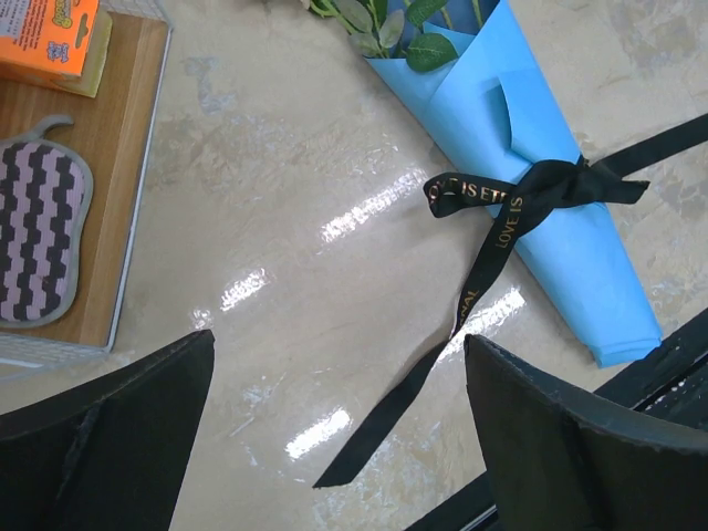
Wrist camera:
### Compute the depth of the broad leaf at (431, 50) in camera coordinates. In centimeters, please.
33.0 centimeters.

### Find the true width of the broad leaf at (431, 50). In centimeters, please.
That'd be about 3.5 centimeters.

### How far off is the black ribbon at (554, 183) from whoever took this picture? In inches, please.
Looks like 13.3 inches.

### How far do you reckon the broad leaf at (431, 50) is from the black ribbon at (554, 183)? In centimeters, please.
About 14.1 centimeters, straight-line.

